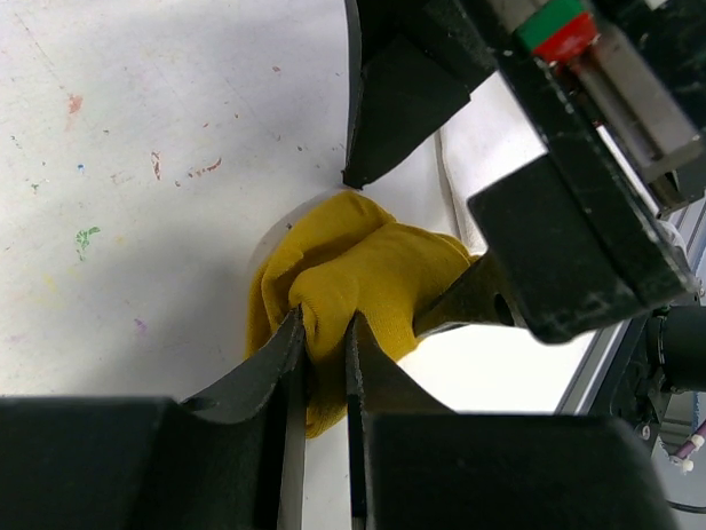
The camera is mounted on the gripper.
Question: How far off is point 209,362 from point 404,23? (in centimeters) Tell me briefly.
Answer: The straight-line distance between point 404,23 and point 209,362 is 11.7 centimeters.

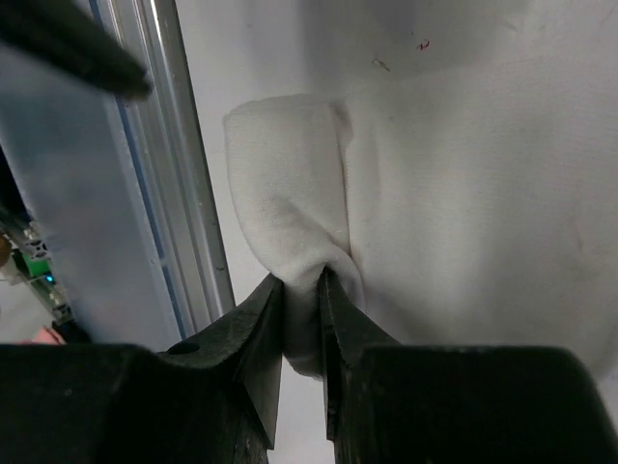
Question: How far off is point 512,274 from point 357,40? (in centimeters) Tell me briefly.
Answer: The straight-line distance between point 357,40 and point 512,274 is 8.4 centimeters.

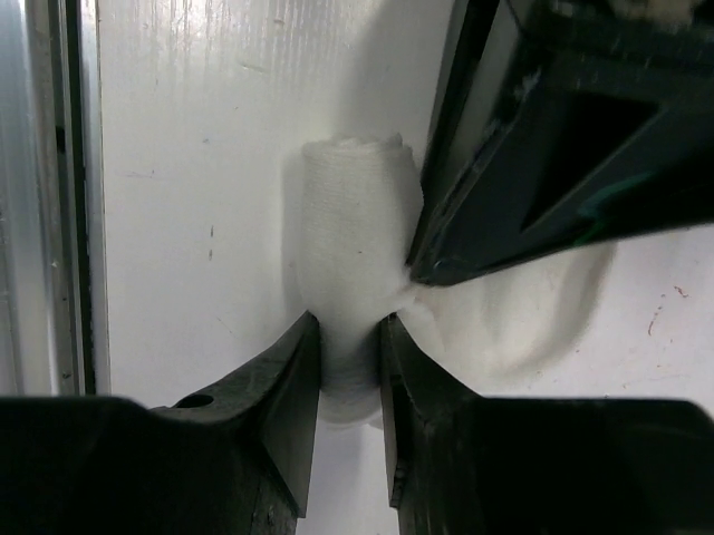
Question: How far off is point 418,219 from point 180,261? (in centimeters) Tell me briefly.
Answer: The straight-line distance between point 180,261 and point 418,219 is 8.1 centimeters.

